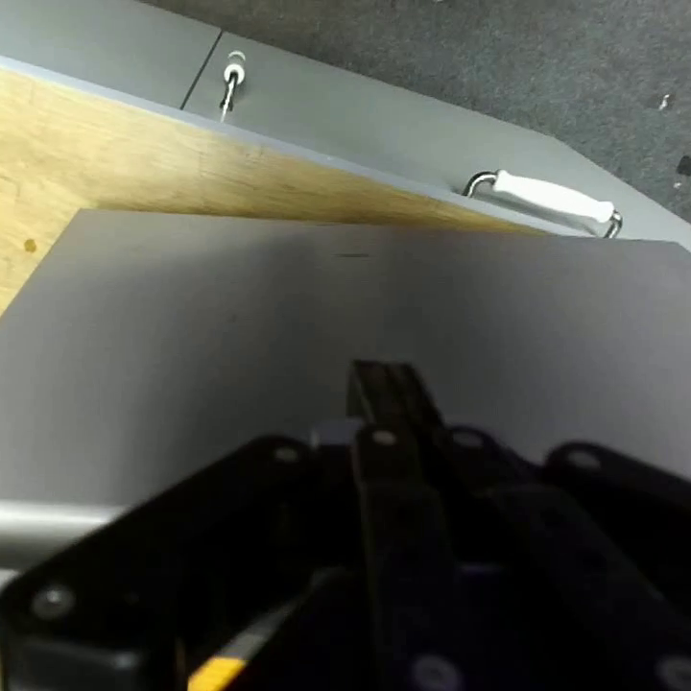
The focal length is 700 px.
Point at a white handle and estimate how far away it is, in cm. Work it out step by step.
Pixel: (556, 198)
Edges: (493, 178), (613, 215)
Size in pixels = √((613 − 493)² + (215 − 178)²) = 126 px
Real size ≈ 10.3 cm
Depth = focal length × real size ÷ size in pixels = 700 × 10.3 ÷ 126 = 57.2 cm
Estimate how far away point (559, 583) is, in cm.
8.5
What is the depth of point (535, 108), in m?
1.287
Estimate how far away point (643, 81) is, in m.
1.265
